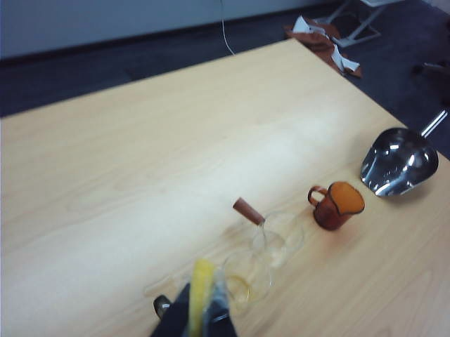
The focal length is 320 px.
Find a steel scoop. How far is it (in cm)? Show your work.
Location: (399, 161)
Endpoints: (398, 127), (418, 185)
Apparent size = √((418 − 398)² + (185 − 127)²) = 61 px
Physical size ≈ 12.9 cm
Distance = focal length × physical size ÷ apparent size = 320 × 12.9 ÷ 61 = 67.7 cm
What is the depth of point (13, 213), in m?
0.401
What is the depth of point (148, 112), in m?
0.570
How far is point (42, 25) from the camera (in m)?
1.522
